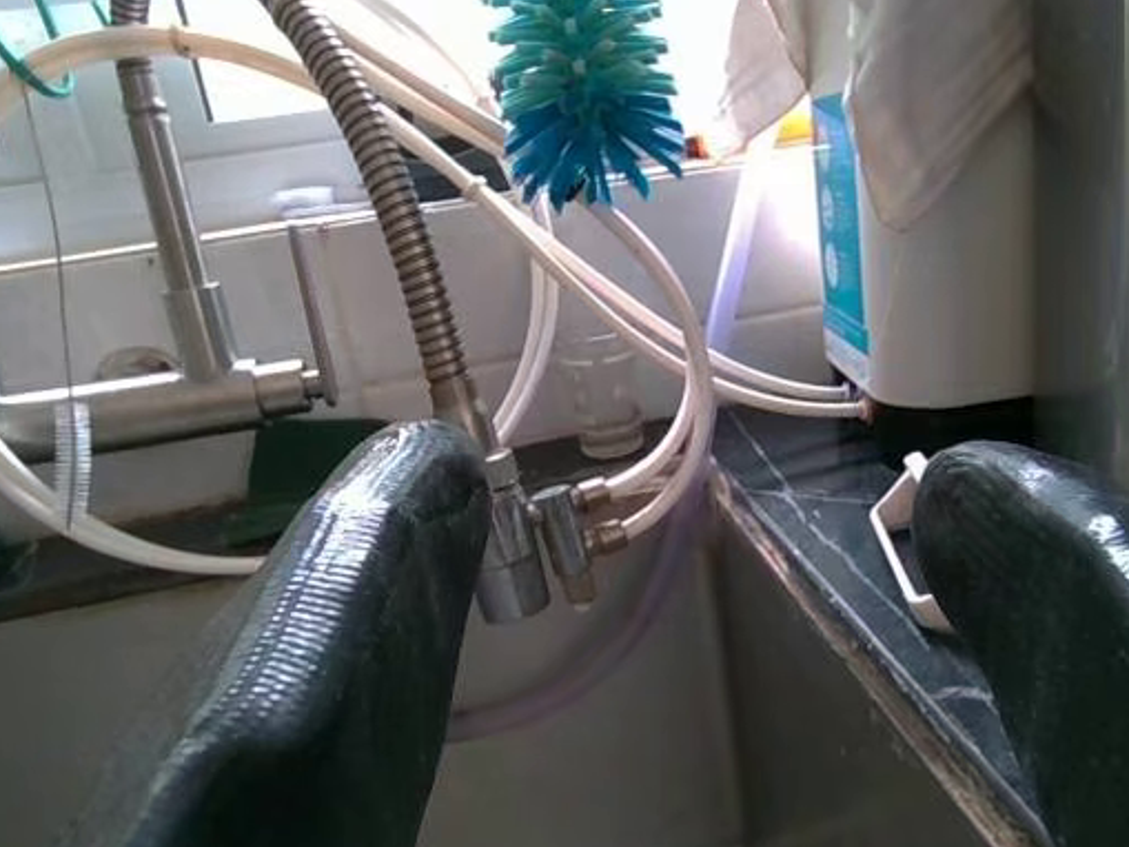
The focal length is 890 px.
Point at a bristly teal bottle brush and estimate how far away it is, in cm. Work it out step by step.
Location: (584, 89)
Edge pixels: (507, 53), (647, 31)
Size in pixels = √((647 - 507)² + (53 - 31)²) = 142 px
Real size ≈ 4.4 cm
Depth = focal length · real size / size in pixels = 890 · 4.4 / 142 = 27.6 cm
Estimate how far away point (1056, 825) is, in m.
0.076
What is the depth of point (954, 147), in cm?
29.7
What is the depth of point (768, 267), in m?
0.426
